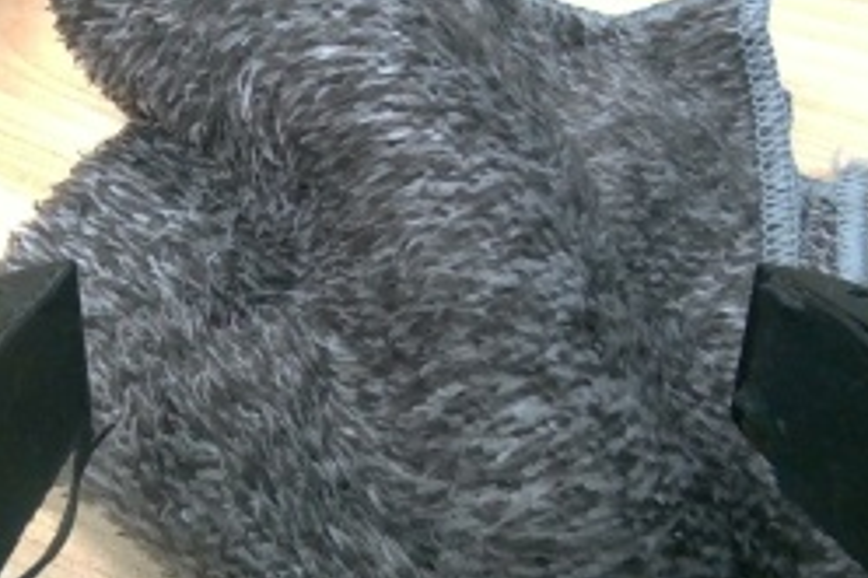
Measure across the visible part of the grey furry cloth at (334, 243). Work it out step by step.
Actual size ≈ 15.2 cm
Edges: (12, 243), (866, 243)
Size in pixels = 866 - 12 = 854 px
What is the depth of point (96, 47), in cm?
12.7
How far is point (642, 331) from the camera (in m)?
0.10
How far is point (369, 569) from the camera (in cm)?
9.3
